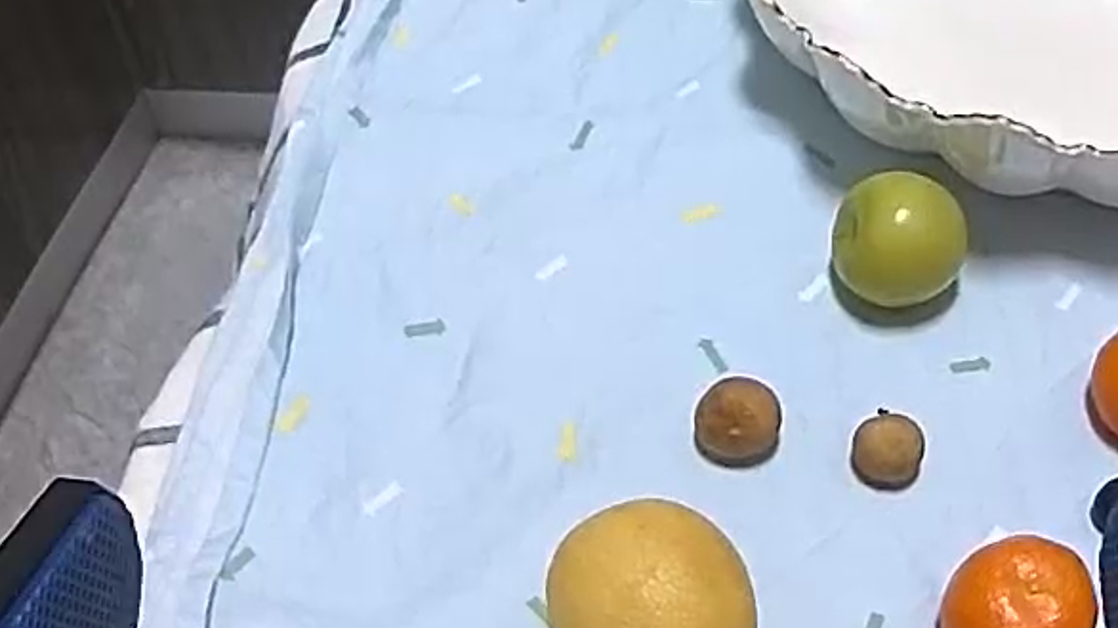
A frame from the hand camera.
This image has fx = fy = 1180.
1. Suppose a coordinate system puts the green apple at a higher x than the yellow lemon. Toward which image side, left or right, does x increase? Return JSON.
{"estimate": "right"}
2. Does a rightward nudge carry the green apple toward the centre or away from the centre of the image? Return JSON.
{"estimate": "away from the centre"}
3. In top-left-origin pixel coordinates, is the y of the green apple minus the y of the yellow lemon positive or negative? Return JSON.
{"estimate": "negative"}
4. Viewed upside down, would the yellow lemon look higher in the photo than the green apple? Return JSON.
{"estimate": "yes"}
